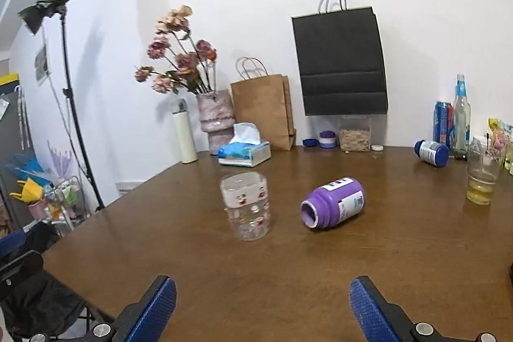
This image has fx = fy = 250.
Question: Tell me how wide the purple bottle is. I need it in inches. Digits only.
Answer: 2.4

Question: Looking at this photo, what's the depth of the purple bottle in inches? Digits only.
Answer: 13.9

